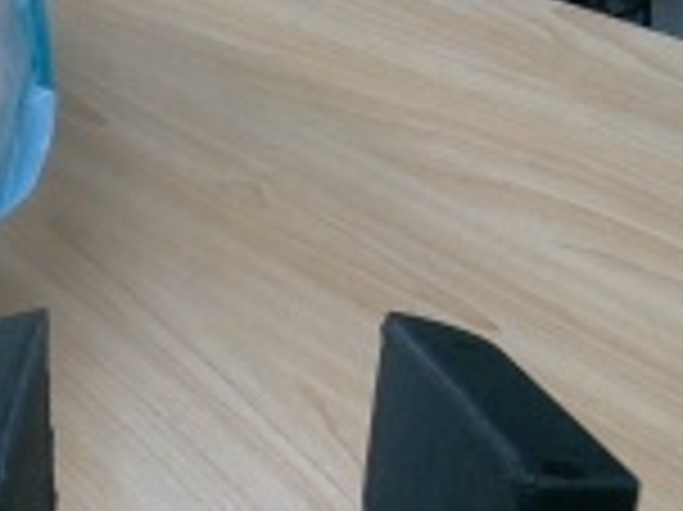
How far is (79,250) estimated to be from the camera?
0.33 metres

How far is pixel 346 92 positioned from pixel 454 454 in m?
0.34

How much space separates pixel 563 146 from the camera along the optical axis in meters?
0.39

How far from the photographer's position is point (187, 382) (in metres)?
0.29

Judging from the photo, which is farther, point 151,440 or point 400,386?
point 151,440

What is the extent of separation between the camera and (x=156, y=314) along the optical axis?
1.011 feet

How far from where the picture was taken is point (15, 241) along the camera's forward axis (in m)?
0.33

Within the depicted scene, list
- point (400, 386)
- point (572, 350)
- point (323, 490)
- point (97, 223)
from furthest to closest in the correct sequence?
point (97, 223), point (572, 350), point (323, 490), point (400, 386)

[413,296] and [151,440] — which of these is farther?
[413,296]

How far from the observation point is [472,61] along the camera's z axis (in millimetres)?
434

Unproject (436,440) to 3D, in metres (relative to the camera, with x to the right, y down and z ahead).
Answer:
(0.008, 0.017, 0.093)

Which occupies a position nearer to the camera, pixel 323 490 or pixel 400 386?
pixel 400 386

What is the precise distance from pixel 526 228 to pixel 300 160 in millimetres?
84

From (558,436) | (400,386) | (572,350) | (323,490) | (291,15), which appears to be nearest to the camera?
(558,436)

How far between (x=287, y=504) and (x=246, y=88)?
20.8 cm

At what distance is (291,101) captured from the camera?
1.334ft

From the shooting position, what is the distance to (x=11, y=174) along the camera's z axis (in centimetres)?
23.0

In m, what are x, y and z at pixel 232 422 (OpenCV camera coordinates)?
(-0.031, 0.047, 0.277)

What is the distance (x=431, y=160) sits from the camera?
1.242 ft

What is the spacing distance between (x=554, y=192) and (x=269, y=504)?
0.17 m

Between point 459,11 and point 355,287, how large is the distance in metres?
0.19

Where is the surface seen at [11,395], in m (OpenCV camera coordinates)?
(-0.029, 0.012, 0.083)

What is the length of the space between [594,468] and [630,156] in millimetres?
319
